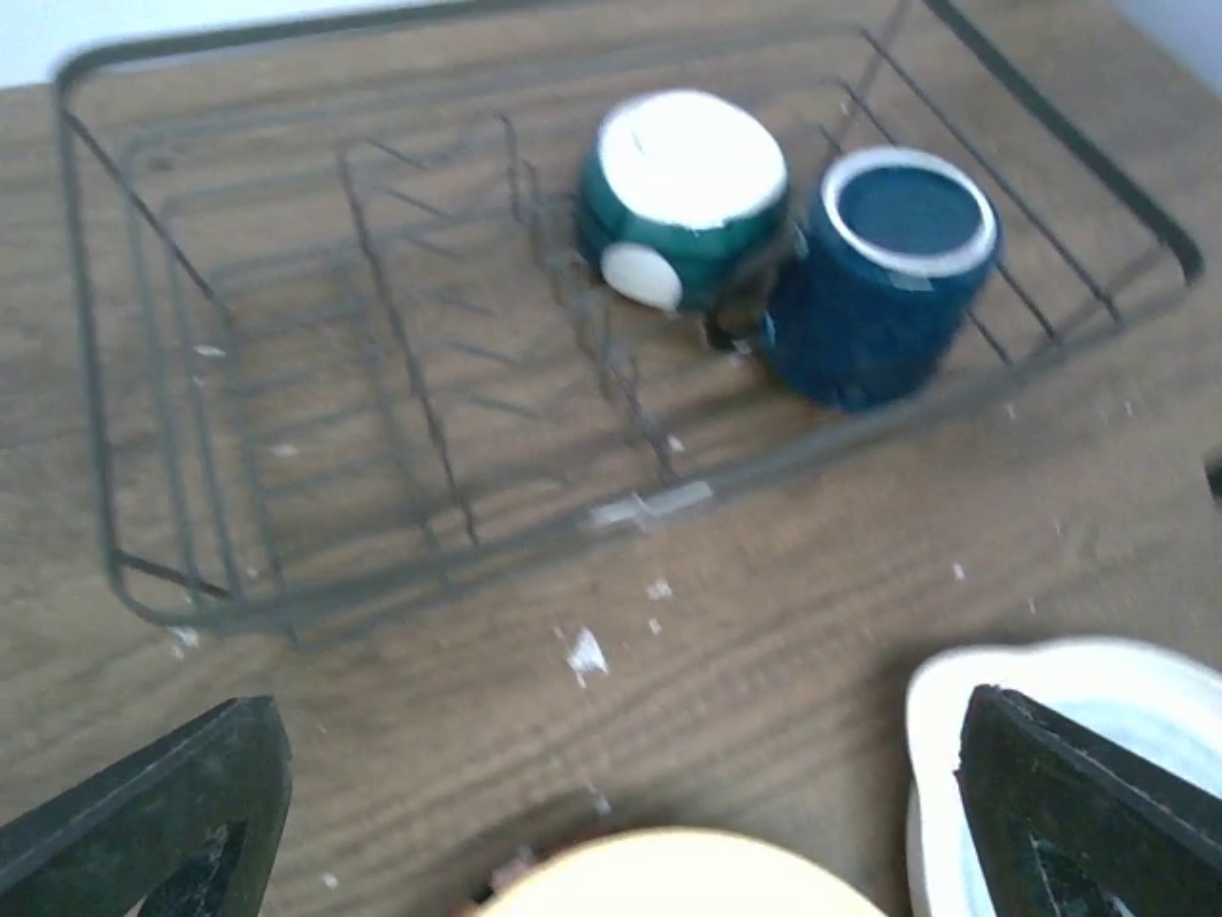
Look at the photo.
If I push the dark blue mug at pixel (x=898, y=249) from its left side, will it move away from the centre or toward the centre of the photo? Away from the centre.
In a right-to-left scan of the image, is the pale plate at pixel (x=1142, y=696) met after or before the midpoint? Before.
